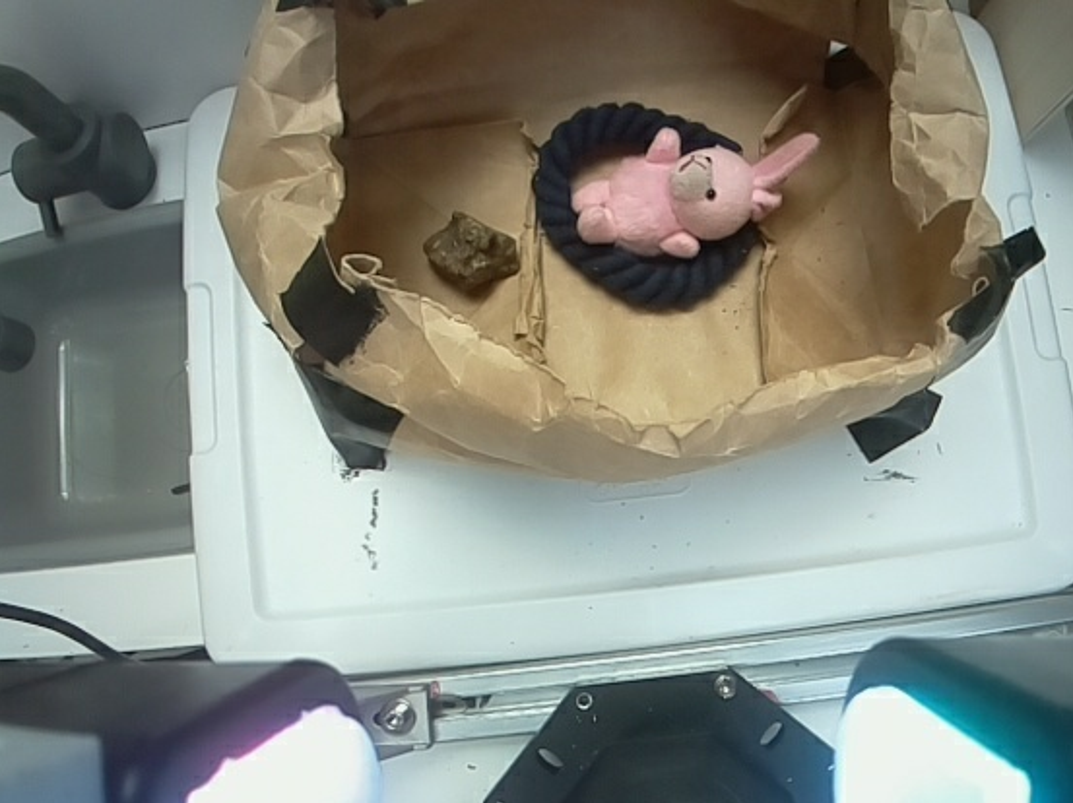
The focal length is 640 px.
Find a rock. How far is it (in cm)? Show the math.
Location: (470, 251)
Edges: (432, 235), (509, 276)
Apparent size = √((509 - 432)² + (276 - 235)²) = 87 px
True size ≈ 3.8 cm
Distance = focal length · true size / apparent size = 640 · 3.8 / 87 = 28.0 cm
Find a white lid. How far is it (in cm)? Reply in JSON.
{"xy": [631, 551], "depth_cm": 28.6}
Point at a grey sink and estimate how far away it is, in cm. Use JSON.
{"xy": [90, 408], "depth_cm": 36.8}
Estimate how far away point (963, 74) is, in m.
0.195
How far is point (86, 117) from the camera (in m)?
0.286
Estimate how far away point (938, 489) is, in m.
0.282
